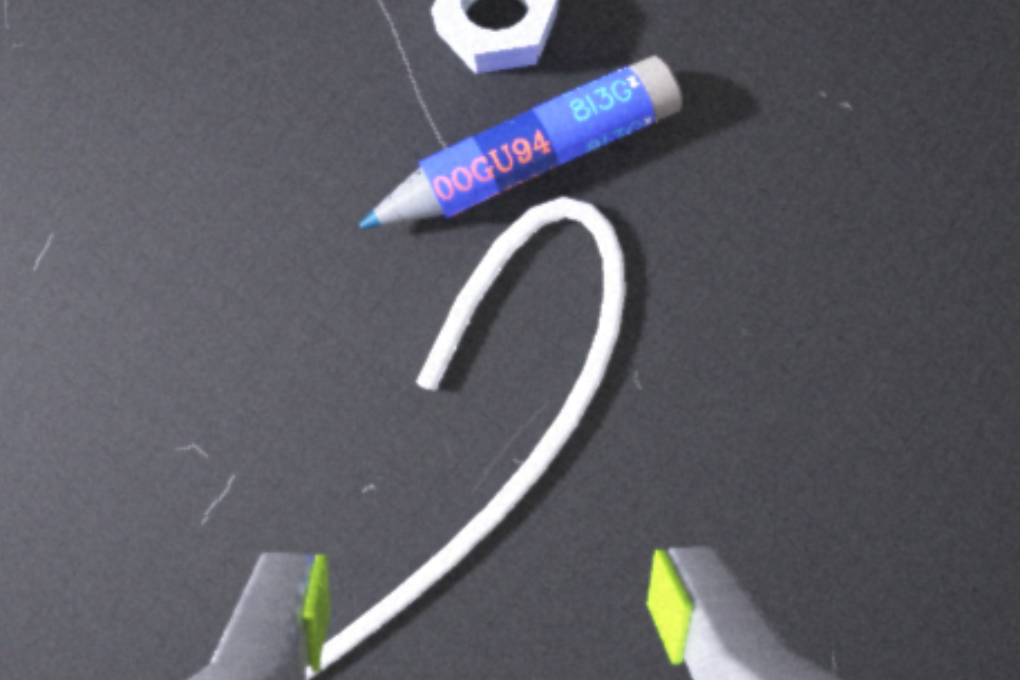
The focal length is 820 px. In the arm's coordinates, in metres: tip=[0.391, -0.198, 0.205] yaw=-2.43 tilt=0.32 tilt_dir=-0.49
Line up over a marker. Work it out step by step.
Marker: at (533, 144)
Going straight down, the gripper lands at: (507, 470)
Offset right in the picture ≈ 0.007 m
Offset up in the picture ≈ 0.091 m
Picture right, in the arm's axes = (cos(yaw), sin(yaw)) = (cos(-2.43), sin(-2.43)) = (-0.757, -0.653)
Picture up, in the arm's axes = (-sin(yaw), cos(yaw)) = (0.653, -0.757)
Move = offset right * picture right + offset up * picture up = 0.007 * (-0.757, -0.653) + 0.091 * (0.653, -0.757) = (0.054, -0.073) m
Target = tip + move = (0.391, -0.198) + (0.054, -0.073) = (0.445, -0.271) m
Length of the move = sqrt(0.054^2 + (-0.073)^2) = 0.091 m
Lined up before the move (within 0.02 m)? 0.091 >= 0.02, so no
